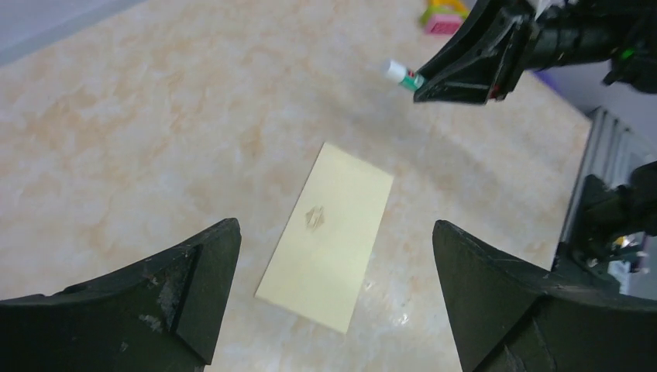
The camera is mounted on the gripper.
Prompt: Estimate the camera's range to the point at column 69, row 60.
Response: approximately 394 mm

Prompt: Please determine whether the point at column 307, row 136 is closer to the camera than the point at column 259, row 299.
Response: no

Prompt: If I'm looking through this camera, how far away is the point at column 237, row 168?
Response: approximately 407 mm

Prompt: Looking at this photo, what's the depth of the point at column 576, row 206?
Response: approximately 566 mm

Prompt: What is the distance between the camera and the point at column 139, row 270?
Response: approximately 88 mm

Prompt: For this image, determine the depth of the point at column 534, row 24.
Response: approximately 294 mm

